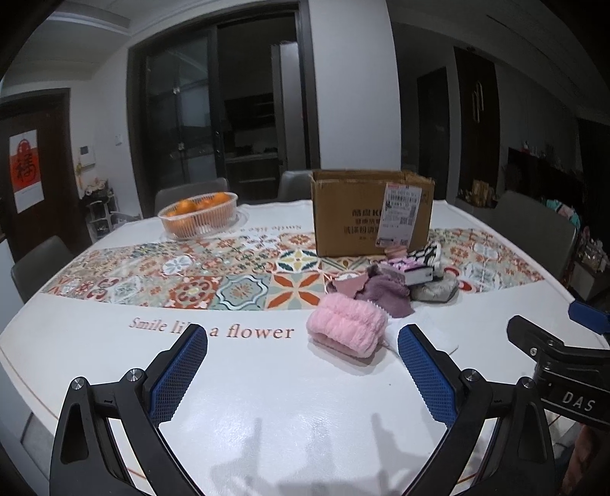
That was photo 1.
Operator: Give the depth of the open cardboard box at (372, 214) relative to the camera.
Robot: About 16.1 inches.
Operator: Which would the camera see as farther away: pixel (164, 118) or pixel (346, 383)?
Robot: Pixel (164, 118).
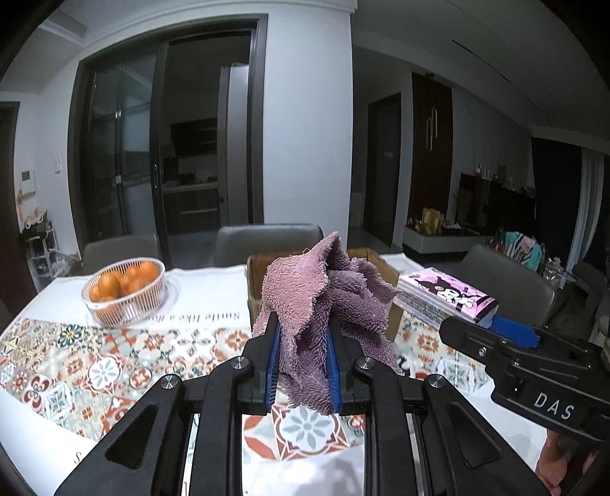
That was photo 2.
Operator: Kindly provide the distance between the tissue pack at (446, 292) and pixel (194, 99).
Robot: About 151.8 inches.
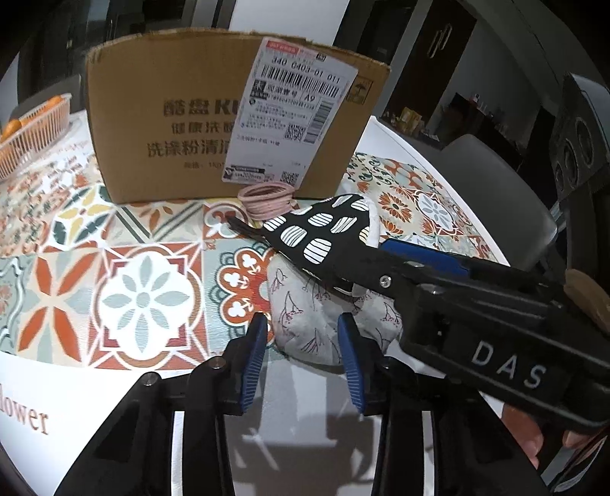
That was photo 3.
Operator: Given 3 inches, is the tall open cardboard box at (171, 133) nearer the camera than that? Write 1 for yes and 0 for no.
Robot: 0
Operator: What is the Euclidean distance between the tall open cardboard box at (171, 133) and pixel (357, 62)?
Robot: About 5.8 inches.
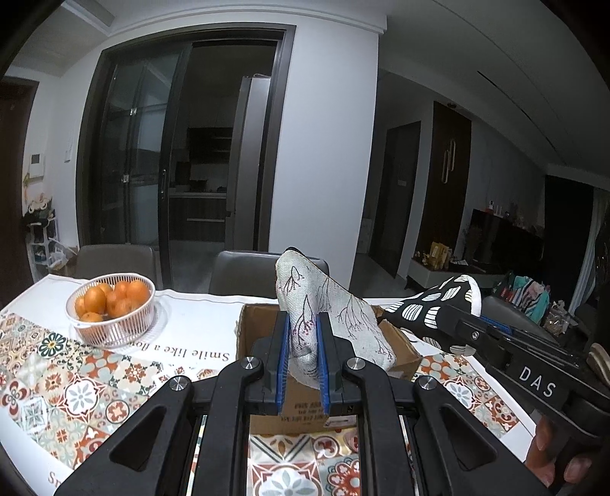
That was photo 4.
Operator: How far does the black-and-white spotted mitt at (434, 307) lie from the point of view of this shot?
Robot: About 5.7 inches.
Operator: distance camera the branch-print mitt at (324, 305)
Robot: About 5.2 inches.
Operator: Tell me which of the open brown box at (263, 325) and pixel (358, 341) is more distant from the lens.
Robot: The open brown box at (263, 325).
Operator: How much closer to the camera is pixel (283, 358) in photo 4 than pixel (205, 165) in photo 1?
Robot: 62.1 inches.
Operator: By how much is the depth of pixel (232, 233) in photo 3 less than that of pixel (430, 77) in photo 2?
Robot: 66.3 inches.
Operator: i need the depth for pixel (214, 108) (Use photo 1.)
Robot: About 55.1 inches.
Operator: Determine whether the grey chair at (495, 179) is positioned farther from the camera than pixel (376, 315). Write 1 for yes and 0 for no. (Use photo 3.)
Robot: 1
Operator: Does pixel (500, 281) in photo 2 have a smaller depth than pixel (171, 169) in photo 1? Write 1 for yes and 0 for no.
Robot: 1
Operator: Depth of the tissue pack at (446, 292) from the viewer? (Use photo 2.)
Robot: About 5.4 inches.
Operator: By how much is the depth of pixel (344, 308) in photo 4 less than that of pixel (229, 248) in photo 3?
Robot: 1.0 inches.
